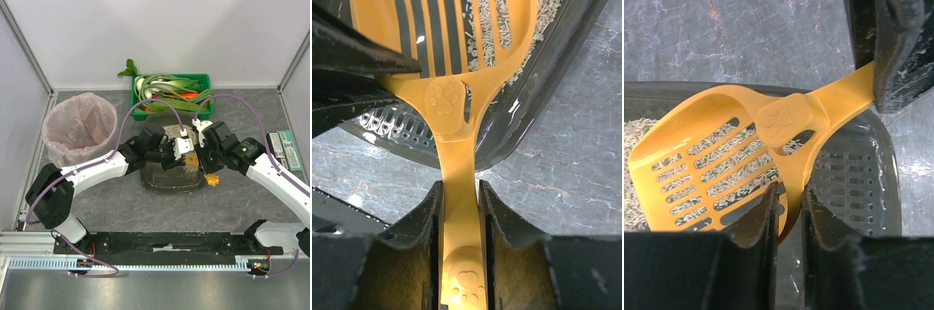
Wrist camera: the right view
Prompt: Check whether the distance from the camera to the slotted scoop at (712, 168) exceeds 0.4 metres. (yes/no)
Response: No

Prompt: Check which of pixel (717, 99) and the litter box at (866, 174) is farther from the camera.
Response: litter box at (866, 174)

